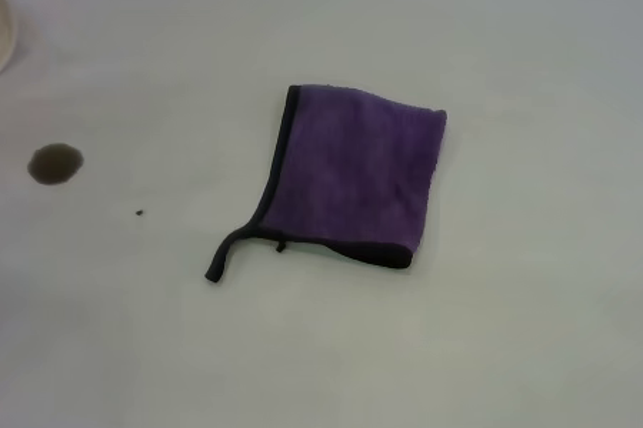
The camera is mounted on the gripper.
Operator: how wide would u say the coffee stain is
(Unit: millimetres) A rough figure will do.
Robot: About 36mm.
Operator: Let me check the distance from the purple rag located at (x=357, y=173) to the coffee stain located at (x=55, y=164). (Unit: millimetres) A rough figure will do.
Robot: Straight line: 204mm.
